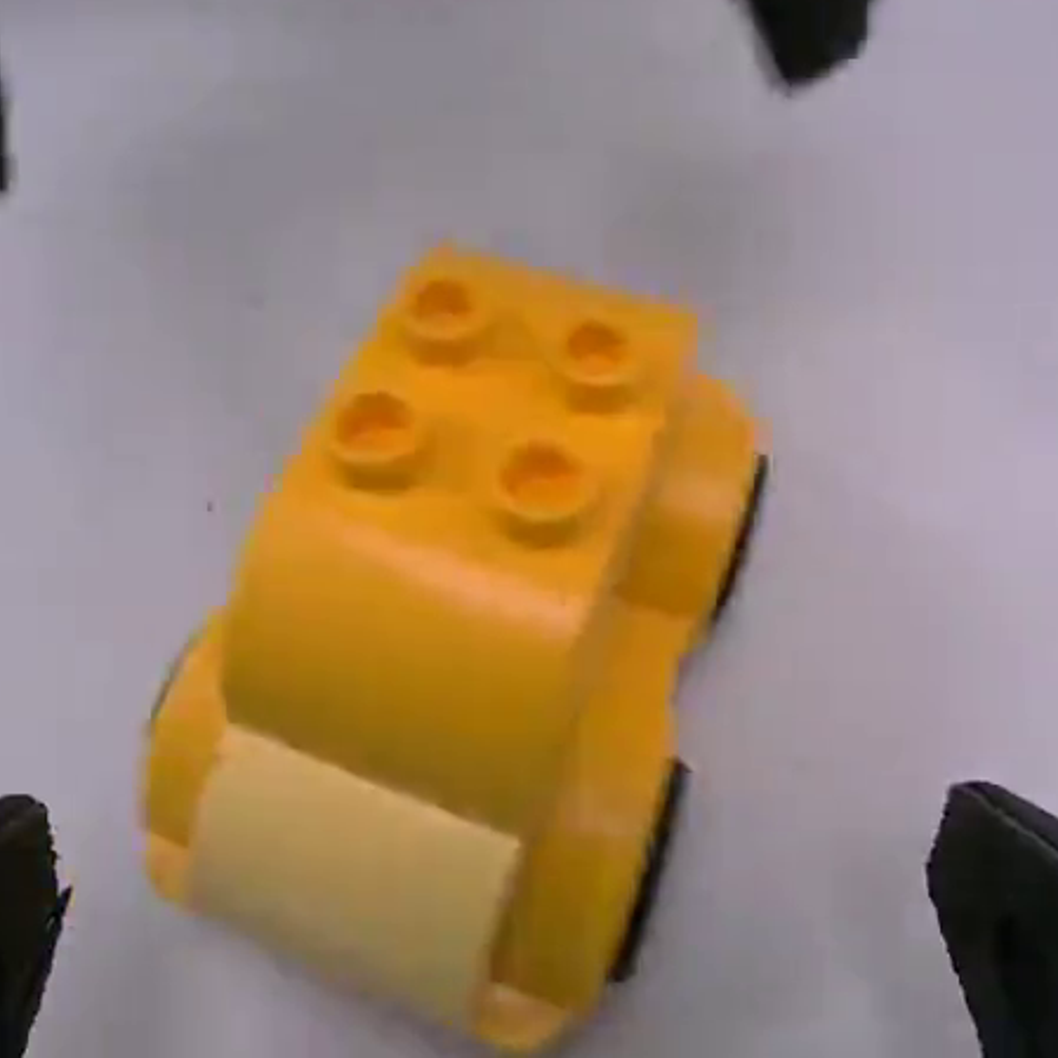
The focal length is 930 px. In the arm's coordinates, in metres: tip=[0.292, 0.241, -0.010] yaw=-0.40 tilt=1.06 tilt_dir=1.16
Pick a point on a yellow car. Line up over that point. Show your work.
Yellow car: at (444, 635)
Where the gripper would land: (499, 842)
Offset right in the picture ≈ -0.005 m
Offset up in the picture ≈ 0.012 m
Picture right, in the arm's axes = (cos(yaw), sin(yaw)) = (cos(-0.40), sin(-0.40)) = (0.921, -0.389)
Picture up, in the arm's axes = (-sin(yaw), cos(yaw)) = (0.389, 0.921)
Move = offset right × picture right + offset up × picture up = -0.005 × (0.921, -0.389) + 0.012 × (0.389, 0.921) = (0.000, 0.013) m
Goal = tip + move = (0.292, 0.241) + (0.000, 0.013) = (0.292, 0.254) m
Distance to move = √(0.000² + 0.013²) = 0.013 m
Lined up already (within 0.02 m)? 0.013 < 0.02, so yes
